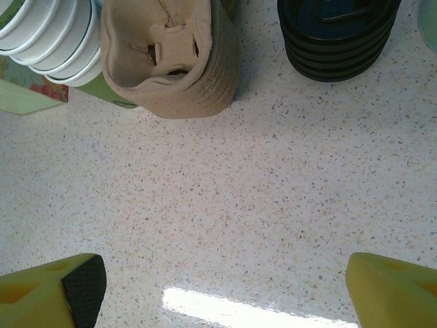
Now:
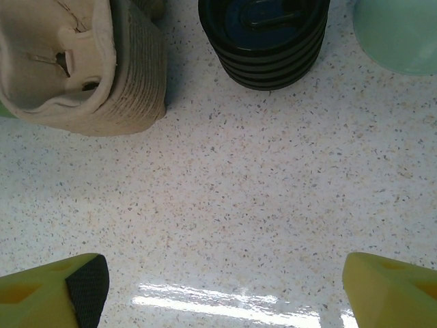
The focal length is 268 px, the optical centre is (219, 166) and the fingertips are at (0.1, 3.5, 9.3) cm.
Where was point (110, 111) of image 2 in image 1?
[197, 91]
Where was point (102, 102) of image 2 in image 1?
[195, 80]
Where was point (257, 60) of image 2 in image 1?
[326, 49]
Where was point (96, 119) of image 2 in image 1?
[183, 98]
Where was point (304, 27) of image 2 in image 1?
[376, 20]
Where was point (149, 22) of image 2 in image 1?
[229, 20]
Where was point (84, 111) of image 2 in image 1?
[179, 87]
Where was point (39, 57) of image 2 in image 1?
[136, 47]
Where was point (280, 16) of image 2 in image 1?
[351, 12]
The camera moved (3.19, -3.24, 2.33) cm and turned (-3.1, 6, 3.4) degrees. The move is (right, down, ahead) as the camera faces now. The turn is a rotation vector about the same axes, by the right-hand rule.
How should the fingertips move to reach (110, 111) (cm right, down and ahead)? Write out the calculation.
In image 1: (197, 91)
Lens distortion: small
Without the rotation = (197, 91) rotated by (3.1, -6, -3.4) degrees = (163, 76)
Disparity in x = 163 − 110 = 53 px
Pixels from centre = 163 − 219 = -56 px
Depth = (focal length × move right − pixels from centre × move ahead) / disparity = (268 × 3.19 − (-56) × 2.33) / 53 = (854.92 − (-130.48)) / 53 = 985.4 / 53 = 18.6 cm
Right of the camera = (x − centre x) × depth / focal length = (110 − 219) × 18.6 / 268 = -7.6 cm
Down from the camera = (y − centre y) × depth / focal length = (111 − 166) × 18.6 / 268 = -3.8 cm
Offset = (right, down, depth) − fingertips = (-7.6, -3.8, 18.6) − (0.1, 3.5, 9.3) = (-7.7, -7.3, 9.3) cm
Would the fingertips close on that exact spot? no
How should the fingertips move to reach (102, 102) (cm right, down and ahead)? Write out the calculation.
In image 1: (195, 80)
Lens distortion: small
Without the rotation = (195, 80) rotated by (3.1, -6, -3.4) degrees = (160, 65)
Disparity in x = 160 − 102 = 58 px
Pixels from centre = 160 − 219 = -59 px
Depth = (focal length × move right − pixels from centre × move ahead) / disparity = (268 × 3.19 − (-59) × 2.33) / 58 = (854.92 − (-137.47)) / 58 = 992.39 / 58 = 17.1 cm
Right of the camera = (x − centre x) × depth / focal length = (102 − 219) × 17.1 / 268 = -7.5 cm
Down from the camera = (y − centre y) × depth / focal length = (102 − 166) × 17.1 / 268 = -4.1 cm
Offset = (right, down, depth) − fingertips = (-7.5, -4.1, 17.1) − (0.1, 3.5, 9.3) = (-7.6, -7.6, 7.8) cm
Would the fingertips close on that exact spot? no
